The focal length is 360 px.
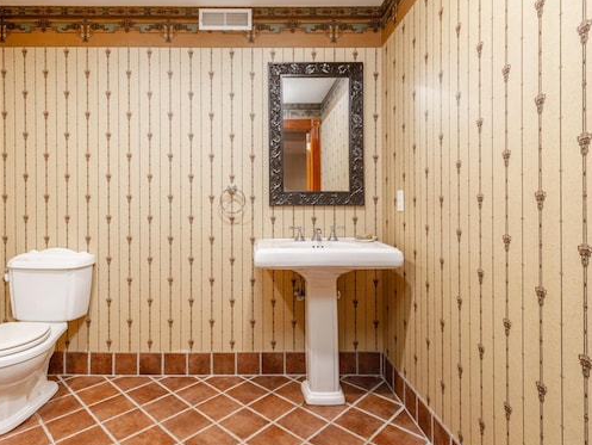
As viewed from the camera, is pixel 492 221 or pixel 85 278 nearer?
pixel 492 221

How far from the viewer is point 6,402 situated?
173 cm

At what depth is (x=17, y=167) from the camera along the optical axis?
2.23m

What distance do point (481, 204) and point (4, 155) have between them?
2712 mm

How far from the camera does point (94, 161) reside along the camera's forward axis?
2259 mm

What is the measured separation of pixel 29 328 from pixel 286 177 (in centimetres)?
168

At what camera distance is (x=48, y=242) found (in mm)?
2259

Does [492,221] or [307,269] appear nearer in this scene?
[492,221]

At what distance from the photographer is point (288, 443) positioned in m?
1.72

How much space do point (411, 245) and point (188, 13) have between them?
1971mm

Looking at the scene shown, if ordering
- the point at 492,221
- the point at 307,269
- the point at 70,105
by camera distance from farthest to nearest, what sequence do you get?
the point at 70,105 > the point at 307,269 > the point at 492,221

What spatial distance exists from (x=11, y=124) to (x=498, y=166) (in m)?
2.72

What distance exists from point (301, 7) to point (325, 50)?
31 centimetres

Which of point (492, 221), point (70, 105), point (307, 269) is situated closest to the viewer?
point (492, 221)

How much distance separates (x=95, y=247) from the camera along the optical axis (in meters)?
2.29

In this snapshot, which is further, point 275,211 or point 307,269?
point 275,211

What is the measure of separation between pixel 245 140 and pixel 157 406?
5.38ft

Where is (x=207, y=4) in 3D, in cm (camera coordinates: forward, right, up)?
(221, -56, 137)

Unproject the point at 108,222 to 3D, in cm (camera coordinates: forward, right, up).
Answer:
(228, -121, 0)

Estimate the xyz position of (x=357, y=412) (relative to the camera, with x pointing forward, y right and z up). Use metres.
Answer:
(2.00, 0.32, -1.01)

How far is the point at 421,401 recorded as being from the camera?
6.19 ft

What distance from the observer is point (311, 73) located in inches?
91.6

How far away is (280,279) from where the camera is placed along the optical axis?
2.40 metres
